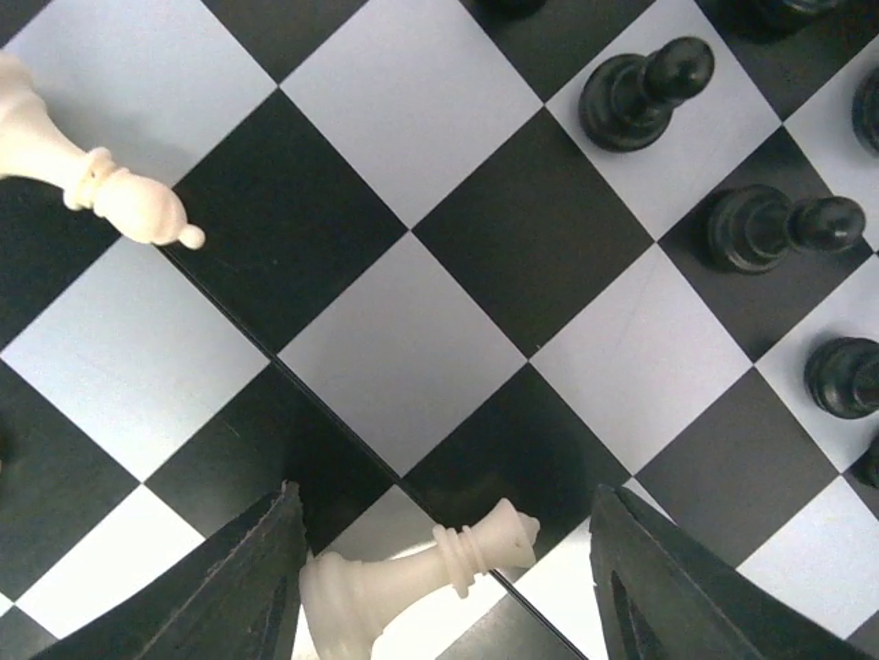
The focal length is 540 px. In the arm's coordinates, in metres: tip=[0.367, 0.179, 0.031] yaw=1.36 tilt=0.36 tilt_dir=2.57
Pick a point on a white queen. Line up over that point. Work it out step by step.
White queen: at (414, 569)
Where the gripper would land: (449, 518)
Gap right in the image ≈ -0.007 m
Gap up in the image ≈ -0.007 m
Image right, in the arm's axes = (cos(yaw), sin(yaw)) = (cos(1.36), sin(1.36)) = (0.209, 0.978)
Image up, in the arm's axes = (-sin(yaw), cos(yaw)) = (-0.978, 0.209)
Move = gap right × image right + gap up × image up = -0.007 × (0.209, 0.978) + (-0.007) × (-0.978, 0.209) = (0.005, -0.008) m
Goal = tip + move = (0.367, 0.179) + (0.005, -0.008) = (0.372, 0.171) m
Distance to move = √(0.005² + (-0.008)²) = 0.009 m
Lined up before the move (within 0.02 m)? 0.009 < 0.02, so yes
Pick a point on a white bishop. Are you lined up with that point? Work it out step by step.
White bishop: at (103, 186)
Where the gripper would land: (449, 518)
Gap right in the image ≈ -0.052 m
Gap up in the image ≈ 0.056 m
Image right, in the arm's axes = (cos(yaw), sin(yaw)) = (cos(1.36), sin(1.36)) = (0.209, 0.978)
Image up, in the arm's axes = (-sin(yaw), cos(yaw)) = (-0.978, 0.209)
Move = gap right × image right + gap up × image up = -0.052 × (0.209, 0.978) + 0.056 × (-0.978, 0.209) = (-0.066, -0.039) m
Goal = tip + move = (0.367, 0.179) + (-0.066, -0.039) = (0.301, 0.140) m
Distance to move = √((-0.066)² + (-0.039)²) = 0.077 m
Lined up (within 0.02 m)? 0.077 ≥ 0.02, so no
